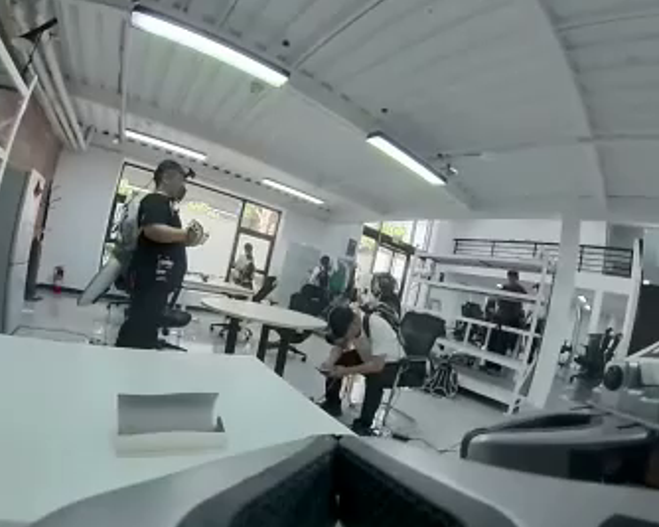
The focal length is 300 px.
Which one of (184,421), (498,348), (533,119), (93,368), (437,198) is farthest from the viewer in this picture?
(437,198)

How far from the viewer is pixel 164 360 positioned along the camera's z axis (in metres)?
0.705

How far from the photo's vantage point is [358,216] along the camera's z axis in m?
5.440

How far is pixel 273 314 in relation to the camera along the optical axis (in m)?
2.279

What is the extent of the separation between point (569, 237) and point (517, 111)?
200.2cm

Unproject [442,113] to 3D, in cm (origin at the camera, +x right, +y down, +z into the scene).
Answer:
(110.6, -149.7, 271.3)

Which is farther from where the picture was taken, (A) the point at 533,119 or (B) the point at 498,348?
(B) the point at 498,348

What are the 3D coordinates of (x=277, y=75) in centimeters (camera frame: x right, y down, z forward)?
(-39.3, -143.3, 208.5)

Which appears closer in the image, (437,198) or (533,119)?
(533,119)

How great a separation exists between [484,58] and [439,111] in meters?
0.818

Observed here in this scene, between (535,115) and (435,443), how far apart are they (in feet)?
9.867

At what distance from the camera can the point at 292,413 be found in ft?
1.899

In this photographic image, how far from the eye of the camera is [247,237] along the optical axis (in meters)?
5.329

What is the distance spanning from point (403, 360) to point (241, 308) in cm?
126.8

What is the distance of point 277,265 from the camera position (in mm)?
5452

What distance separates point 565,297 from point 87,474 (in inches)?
174.35

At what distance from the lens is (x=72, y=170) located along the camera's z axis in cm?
415.0

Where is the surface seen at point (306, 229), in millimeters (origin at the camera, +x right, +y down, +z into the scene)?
(-424, -633, 5562)

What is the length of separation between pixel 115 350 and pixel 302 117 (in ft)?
10.864

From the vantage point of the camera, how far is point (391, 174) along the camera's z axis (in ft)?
14.227

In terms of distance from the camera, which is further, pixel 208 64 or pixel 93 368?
pixel 208 64

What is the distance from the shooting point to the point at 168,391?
1.770ft

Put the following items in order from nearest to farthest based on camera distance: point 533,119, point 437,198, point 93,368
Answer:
1. point 93,368
2. point 533,119
3. point 437,198
